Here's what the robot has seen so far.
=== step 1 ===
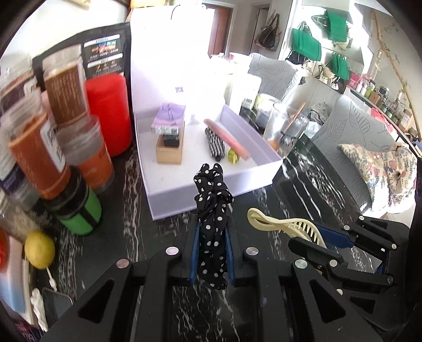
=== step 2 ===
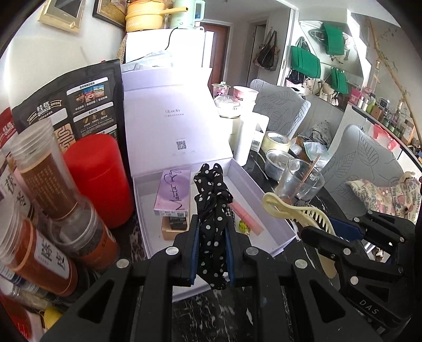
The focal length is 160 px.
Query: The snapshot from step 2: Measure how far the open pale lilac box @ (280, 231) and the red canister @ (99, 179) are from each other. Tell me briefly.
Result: 0.303 metres
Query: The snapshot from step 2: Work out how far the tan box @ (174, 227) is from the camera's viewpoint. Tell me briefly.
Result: Estimated at 0.231 metres.
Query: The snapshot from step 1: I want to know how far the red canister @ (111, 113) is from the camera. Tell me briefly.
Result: 0.219 metres from the camera.
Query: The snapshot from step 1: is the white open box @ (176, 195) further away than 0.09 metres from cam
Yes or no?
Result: yes
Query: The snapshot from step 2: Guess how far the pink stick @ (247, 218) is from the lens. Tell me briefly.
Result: It's 0.265 metres away.
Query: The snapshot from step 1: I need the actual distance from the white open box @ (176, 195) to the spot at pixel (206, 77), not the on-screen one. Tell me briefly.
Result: About 0.331 metres, straight-line.
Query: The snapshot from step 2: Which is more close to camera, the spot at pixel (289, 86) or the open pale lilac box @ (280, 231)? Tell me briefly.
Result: Going with the open pale lilac box @ (280, 231).
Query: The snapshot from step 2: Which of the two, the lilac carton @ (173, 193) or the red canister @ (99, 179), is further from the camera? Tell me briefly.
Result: The more distant is the lilac carton.
